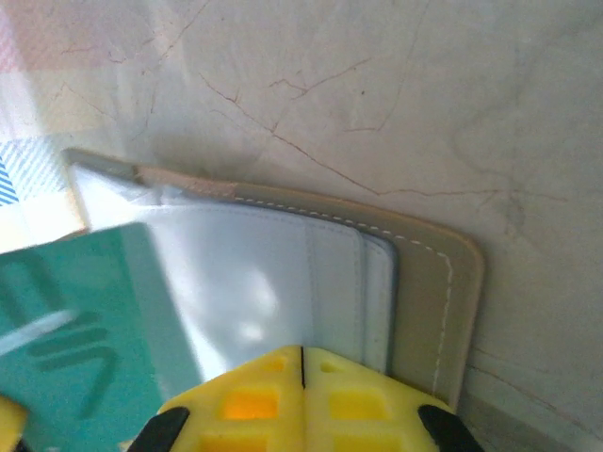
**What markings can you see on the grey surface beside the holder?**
The grey surface has thin, reddish-brown crack-like lines running across it.

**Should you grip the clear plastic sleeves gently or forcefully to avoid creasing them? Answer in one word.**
Gently

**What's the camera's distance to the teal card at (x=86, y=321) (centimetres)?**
10.5

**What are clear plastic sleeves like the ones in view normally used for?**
They are normally used to hold and protect cards or papers while keeping them visible.

